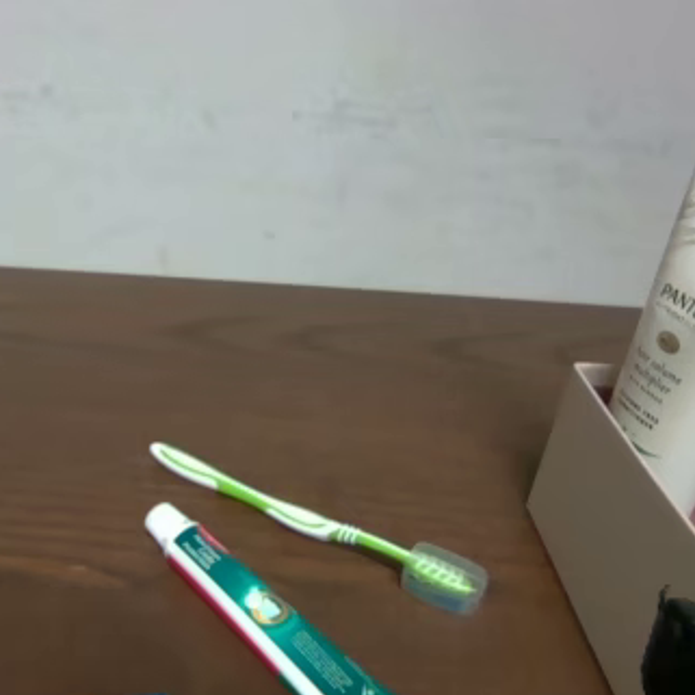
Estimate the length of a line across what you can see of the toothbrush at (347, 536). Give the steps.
True size ~ 18.9 cm
Endpoints: (149, 448), (480, 595)
Size in the image = sqrt((480 - 149)**2 + (595 - 448)**2) = 362 px
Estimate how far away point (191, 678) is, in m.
0.28
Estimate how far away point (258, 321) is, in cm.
55.4
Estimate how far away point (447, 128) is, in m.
0.55
